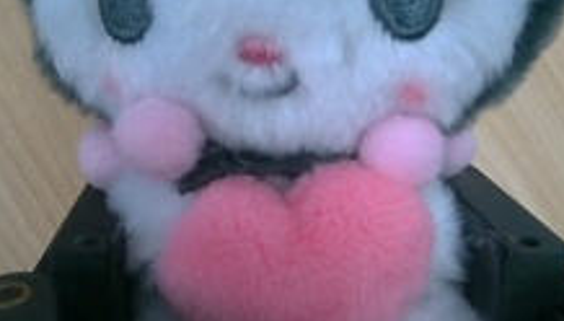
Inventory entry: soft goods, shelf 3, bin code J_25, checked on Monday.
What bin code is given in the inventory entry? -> The bin code is J_25.
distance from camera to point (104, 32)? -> About 6.3 centimeters
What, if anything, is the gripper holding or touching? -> A plush toy sits between the black gripper parts and appears to be held by them.
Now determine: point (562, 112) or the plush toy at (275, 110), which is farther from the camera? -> Point (562, 112)
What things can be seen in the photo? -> Plush toy, pink heart, pink pom-poms, black gripper parts, wood-grain surface
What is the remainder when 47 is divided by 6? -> 5
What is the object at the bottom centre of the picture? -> It is a fluffy pink heart.
